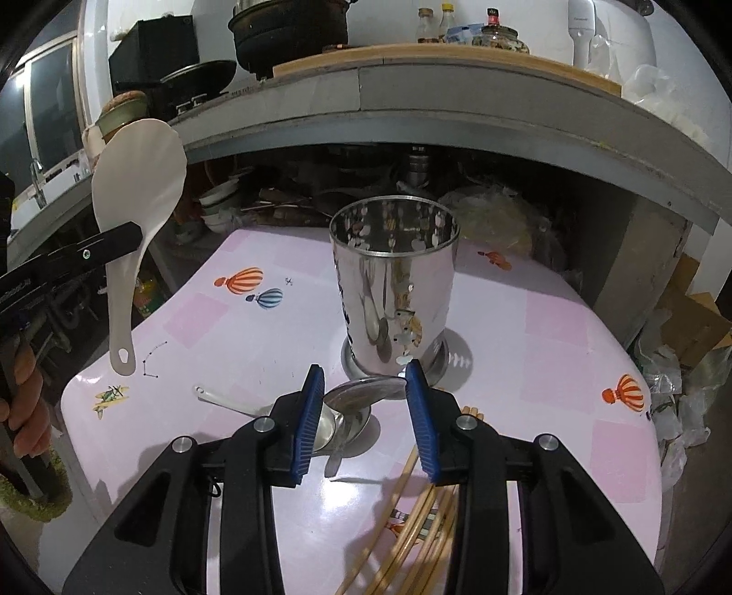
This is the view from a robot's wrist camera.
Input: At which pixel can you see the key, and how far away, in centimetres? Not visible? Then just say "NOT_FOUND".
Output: NOT_FOUND
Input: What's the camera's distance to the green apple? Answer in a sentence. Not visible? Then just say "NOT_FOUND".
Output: NOT_FOUND
Input: Find the pink table and give the pixel. Not visible? Then just say "NOT_FOUND".
Output: <549, 366>
Input: Estimate, in the real 3D scene, the distance from the spot at <422, 167> to the steel utensil holder near <396, 289>. Tell me briefly. Not visible? Then just say "NOT_FOUND".
Output: Around 65.2 centimeters.
Input: Hey, which is nearer the camera, the metal spoon near <362, 394> or the spot at <363, 186>? Tell me briefly. Not visible? Then just say "NOT_FOUND".
Output: Closer: the metal spoon near <362, 394>
Input: Along the viewing direction, how far away is the spot at <528, 268>? Tell me briefly.
Output: About 40.5 centimeters.
